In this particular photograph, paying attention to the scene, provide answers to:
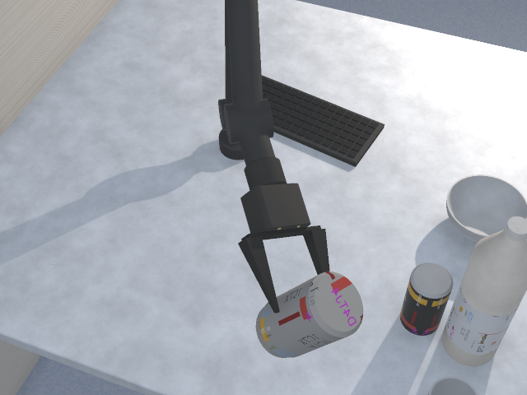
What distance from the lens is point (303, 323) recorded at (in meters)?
0.95

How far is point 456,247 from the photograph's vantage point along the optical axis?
4.369ft

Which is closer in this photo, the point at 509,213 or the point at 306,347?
the point at 306,347

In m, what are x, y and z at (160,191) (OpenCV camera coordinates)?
(-0.199, -0.012, 1.417)

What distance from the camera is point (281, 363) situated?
46.54 inches

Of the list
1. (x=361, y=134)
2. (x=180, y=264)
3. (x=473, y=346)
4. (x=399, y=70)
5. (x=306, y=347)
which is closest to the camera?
(x=306, y=347)

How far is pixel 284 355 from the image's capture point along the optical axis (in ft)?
3.37

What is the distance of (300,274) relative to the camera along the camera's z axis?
129.3 centimetres

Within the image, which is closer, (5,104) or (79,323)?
(79,323)

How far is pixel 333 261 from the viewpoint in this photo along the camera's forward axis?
131.1 centimetres

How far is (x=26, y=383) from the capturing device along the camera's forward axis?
1906 mm

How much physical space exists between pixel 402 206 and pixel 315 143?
21.9 cm

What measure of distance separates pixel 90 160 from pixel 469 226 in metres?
0.75

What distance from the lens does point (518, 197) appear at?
4.396 ft

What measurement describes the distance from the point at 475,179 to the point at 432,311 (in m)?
0.33

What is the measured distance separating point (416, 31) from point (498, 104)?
29.1cm

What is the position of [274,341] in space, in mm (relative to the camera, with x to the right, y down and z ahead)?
(15, 197, 1012)
